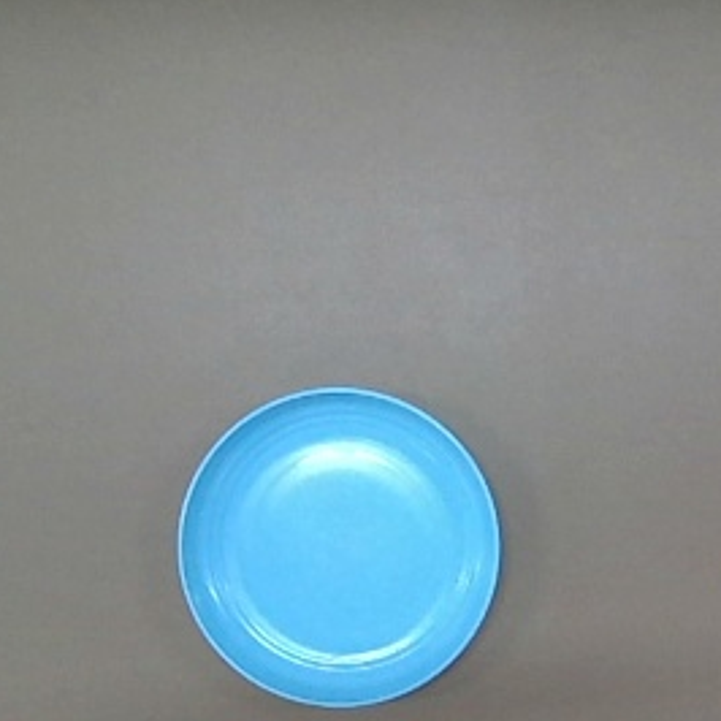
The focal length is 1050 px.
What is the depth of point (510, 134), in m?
0.662
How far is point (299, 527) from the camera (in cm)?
66.4
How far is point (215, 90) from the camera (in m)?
0.655
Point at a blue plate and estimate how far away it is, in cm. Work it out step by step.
Pixel: (337, 529)
Opposite edges: (180, 547), (500, 547)
Span in the image = 500 - 180 = 320 px
Actual span ≈ 19.7 cm
Distance = focal length * actual span / span in the image = 1050 * 19.7 / 320 = 64.6 cm
